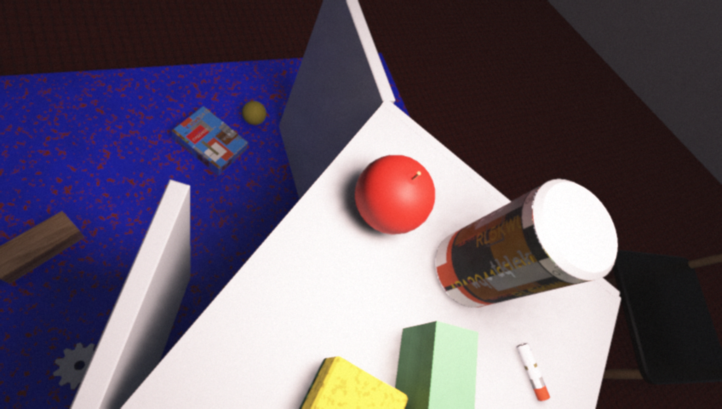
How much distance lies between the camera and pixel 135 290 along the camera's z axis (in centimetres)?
25.7

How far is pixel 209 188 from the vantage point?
62.9 cm

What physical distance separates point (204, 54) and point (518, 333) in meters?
1.670

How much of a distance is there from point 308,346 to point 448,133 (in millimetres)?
1814

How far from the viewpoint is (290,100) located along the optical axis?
63.2 cm

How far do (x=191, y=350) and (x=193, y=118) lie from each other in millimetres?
466

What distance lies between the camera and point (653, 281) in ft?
4.727

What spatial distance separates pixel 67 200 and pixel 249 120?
280 mm

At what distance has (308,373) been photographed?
0.907 feet

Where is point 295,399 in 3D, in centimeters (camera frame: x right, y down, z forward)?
(-4.4, 12.8, 26.8)

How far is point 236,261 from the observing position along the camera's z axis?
60.3cm

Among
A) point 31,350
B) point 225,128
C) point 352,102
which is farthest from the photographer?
point 225,128

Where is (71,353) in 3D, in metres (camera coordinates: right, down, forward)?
(-0.339, 0.174, 0.476)

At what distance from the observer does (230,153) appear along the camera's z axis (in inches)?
24.92

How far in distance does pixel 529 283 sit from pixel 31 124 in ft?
2.195

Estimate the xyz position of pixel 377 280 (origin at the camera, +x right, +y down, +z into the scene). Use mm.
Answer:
(13, 60, 320)

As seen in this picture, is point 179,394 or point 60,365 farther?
point 60,365

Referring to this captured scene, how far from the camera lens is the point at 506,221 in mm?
266

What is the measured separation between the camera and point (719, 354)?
4.690ft

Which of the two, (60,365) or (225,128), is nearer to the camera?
(60,365)

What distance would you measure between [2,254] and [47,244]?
4.4 cm

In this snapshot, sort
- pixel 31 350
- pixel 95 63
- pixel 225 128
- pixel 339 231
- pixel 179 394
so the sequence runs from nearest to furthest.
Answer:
pixel 179 394, pixel 339 231, pixel 31 350, pixel 225 128, pixel 95 63

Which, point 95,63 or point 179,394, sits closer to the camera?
point 179,394
